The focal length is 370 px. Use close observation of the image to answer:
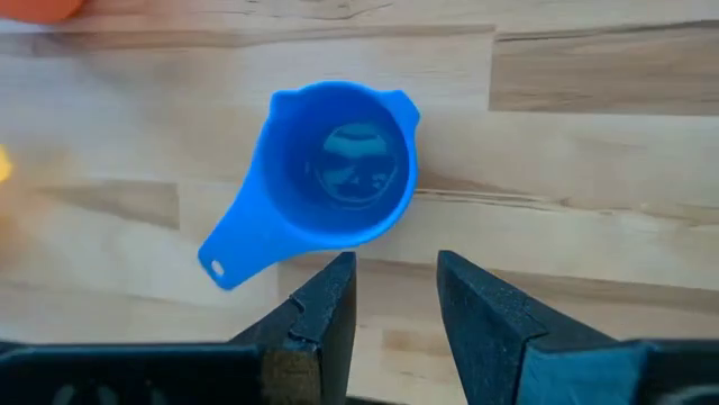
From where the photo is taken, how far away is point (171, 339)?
0.847 feet

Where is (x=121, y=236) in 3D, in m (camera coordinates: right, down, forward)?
(-0.170, 0.023, 0.252)

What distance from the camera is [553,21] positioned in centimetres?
18.2

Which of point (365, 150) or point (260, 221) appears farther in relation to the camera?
point (365, 150)

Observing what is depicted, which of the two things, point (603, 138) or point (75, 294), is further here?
point (75, 294)

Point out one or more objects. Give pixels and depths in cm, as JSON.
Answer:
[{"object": "upright blue cup", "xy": [338, 173], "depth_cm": 21.4}]

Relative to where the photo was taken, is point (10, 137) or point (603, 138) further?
point (10, 137)

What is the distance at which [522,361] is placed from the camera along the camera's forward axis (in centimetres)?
6.0

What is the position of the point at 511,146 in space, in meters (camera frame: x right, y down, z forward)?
(0.078, -0.030, 0.195)

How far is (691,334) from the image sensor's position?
0.194 meters

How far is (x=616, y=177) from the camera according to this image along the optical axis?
0.188m

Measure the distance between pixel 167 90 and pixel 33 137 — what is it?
4.48 inches

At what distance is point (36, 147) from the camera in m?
0.253

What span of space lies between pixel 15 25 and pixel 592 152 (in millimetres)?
366

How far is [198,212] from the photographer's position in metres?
0.237

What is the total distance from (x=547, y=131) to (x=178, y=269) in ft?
0.804

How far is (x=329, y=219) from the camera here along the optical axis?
18.2 cm

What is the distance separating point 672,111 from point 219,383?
228mm
